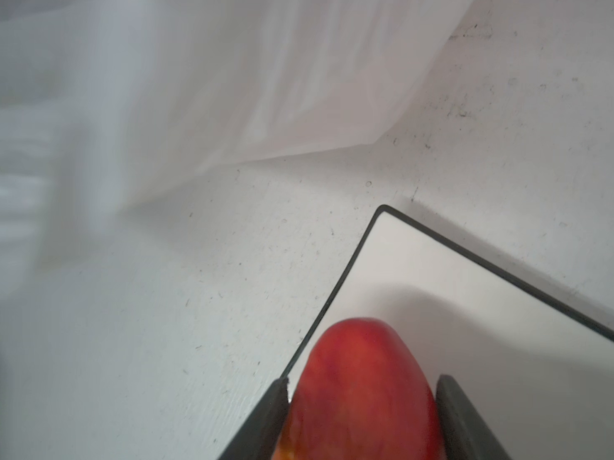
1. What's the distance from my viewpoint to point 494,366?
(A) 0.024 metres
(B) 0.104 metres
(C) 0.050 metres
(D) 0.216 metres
(B) 0.104 metres
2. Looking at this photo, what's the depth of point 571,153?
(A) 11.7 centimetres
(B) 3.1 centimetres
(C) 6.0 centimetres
(A) 11.7 centimetres
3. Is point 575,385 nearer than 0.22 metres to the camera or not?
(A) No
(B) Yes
(B) Yes
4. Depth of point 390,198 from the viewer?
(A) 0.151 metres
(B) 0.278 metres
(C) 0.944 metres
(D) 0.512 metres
(A) 0.151 metres
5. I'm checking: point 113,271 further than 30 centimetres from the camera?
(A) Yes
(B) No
(B) No
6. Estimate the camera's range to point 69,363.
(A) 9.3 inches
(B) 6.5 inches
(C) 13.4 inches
(A) 9.3 inches
